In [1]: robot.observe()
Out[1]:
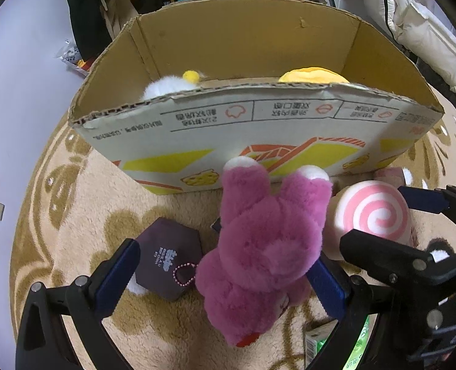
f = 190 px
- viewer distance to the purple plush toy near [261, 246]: 8.2cm
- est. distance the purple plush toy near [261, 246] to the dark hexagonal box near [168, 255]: 8.9cm
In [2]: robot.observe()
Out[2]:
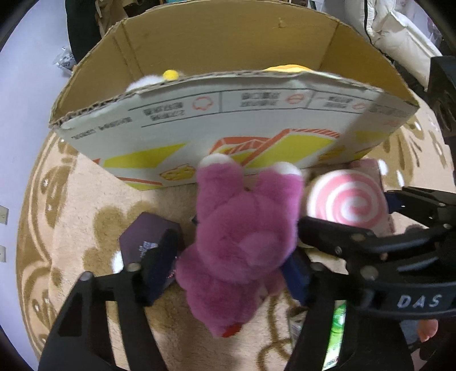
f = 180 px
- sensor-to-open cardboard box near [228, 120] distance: 7.6cm
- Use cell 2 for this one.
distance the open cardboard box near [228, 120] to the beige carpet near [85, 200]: 17.5cm
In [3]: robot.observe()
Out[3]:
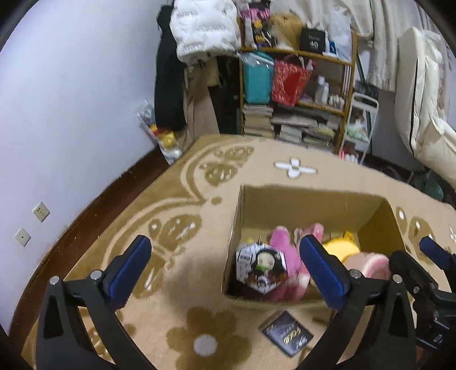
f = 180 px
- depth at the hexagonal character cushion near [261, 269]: 18.4cm
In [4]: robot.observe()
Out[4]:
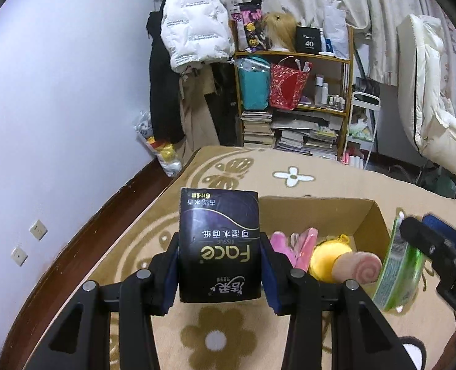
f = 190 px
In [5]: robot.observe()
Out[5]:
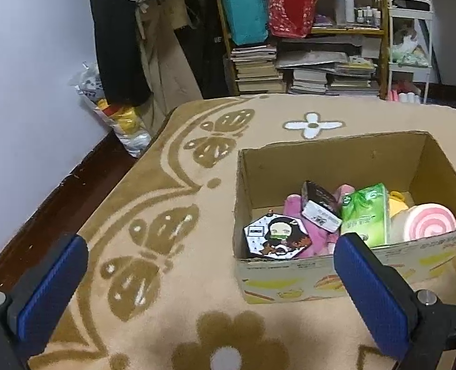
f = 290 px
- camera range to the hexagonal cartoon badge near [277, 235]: 28.9cm
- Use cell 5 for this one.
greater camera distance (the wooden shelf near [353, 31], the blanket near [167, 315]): the wooden shelf
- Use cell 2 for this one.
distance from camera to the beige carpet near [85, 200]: 14.7cm
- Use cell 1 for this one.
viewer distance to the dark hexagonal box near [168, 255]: 13.8cm
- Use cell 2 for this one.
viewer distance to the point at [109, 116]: 5.5cm
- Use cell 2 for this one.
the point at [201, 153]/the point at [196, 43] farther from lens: the point at [196, 43]
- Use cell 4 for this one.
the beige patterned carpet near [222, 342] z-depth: 21.7cm
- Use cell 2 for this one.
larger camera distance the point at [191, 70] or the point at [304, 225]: the point at [191, 70]
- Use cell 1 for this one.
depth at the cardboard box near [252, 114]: 7.3cm
